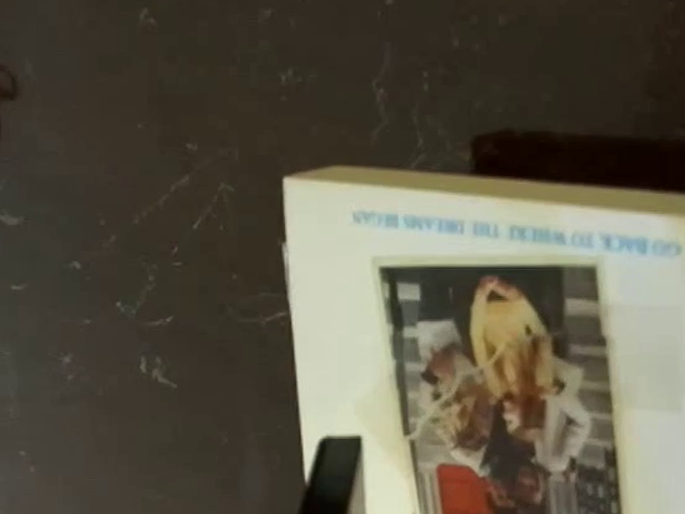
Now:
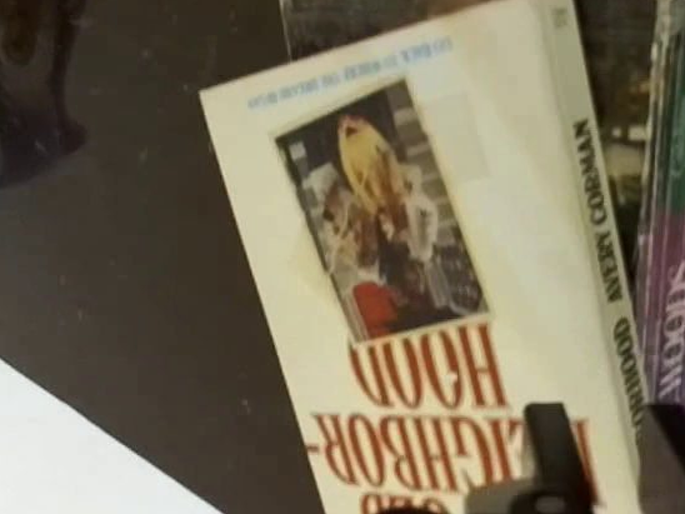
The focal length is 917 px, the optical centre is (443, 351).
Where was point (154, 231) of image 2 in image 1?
[72, 429]
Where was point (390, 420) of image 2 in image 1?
out of view
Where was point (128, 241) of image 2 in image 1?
[42, 433]
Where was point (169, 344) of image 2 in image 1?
out of view
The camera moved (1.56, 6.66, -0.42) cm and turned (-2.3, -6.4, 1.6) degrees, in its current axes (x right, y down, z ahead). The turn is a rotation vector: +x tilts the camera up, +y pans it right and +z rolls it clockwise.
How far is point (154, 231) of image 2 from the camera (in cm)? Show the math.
In image 1: (72, 429)
Lens distortion: small
Without the rotation = (72, 429) rotated by (2.3, 6.4, -1.6) degrees = (189, 398)
Shift in y = 398 − 231 = 167 px
Pixels from centre = 398 − 351 = 47 px
Depth = (focal length × move down − pixels from centre × move ahead) / shift = (917 × 6.66 − 47 × (-0.42)) / 167 = (6107.22 − (-19.74)) / 167 = 6126.96 / 167 = 36.7 cm
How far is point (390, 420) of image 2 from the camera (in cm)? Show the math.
In image 1: out of view, so can't triangulate
Depth ≈ 24.1 cm
